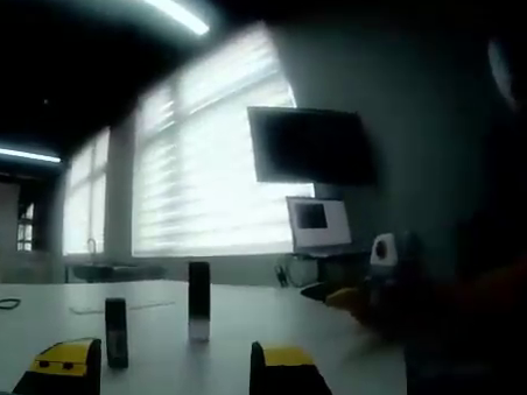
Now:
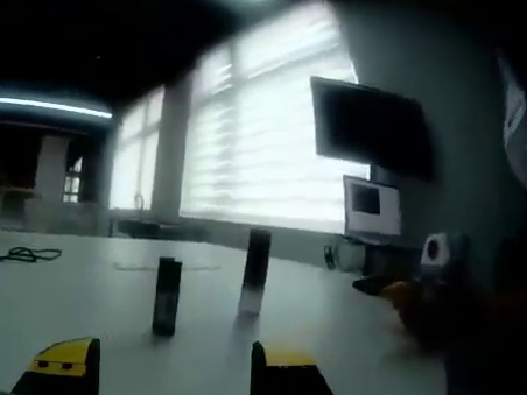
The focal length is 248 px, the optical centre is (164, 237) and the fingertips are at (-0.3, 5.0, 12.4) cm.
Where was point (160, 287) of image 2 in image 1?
[110, 326]
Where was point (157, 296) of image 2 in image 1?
[108, 335]
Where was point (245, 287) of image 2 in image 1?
[191, 316]
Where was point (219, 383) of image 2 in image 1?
out of view
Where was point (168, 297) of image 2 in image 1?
[118, 335]
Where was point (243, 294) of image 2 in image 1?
[190, 323]
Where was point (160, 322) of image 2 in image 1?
[114, 357]
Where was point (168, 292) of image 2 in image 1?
[117, 330]
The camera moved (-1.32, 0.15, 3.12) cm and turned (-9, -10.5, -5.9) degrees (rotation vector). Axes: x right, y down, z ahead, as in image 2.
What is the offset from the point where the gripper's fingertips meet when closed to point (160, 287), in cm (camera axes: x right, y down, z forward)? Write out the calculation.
In image 1: (110, 326)
Lens distortion: small
Without the rotation = (110, 326) rotated by (9, 10.5, 5.9) degrees = (151, 279)
Disparity in x = 151 − 160 = -9 px, too small to triangulate
Estimated depth ≈ 24.4 cm
Right of the camera = (x − centre x) × depth ÷ focal length = (160 − 164) × 24.4 ÷ 248 = -0.4 cm
Down from the camera = (y − centre y) × depth ÷ focal length = (287 − 237) × 24.4 ÷ 248 = 4.9 cm
Offset = (right, down, depth) − fingertips = (-0.4, 4.9, 24.4) − (-0.3, 5.0, 12.4) = (-0.1, -0.1, 12.0) cm
If I closed now, would that point be between the fingertips? no
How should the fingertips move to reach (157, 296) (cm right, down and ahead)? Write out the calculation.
In image 1: (108, 335)
Lens distortion: too large to triangulate
Estimated depth ≈ 24.6 cm
Right of the camera = (x − centre x) × depth ÷ focal length = (157 − 164) × 24.6 ÷ 248 = -0.7 cm
Down from the camera = (y − centre y) × depth ÷ focal length = (296 − 237) × 24.6 ÷ 248 = 5.9 cm
Offset = (right, down, depth) − fingertips = (-0.7, 5.9, 24.6) − (-0.3, 5.0, 12.4) = (-0.4, 0.9, 12.2) cm
If I closed now, would that point be between the fingertips? no
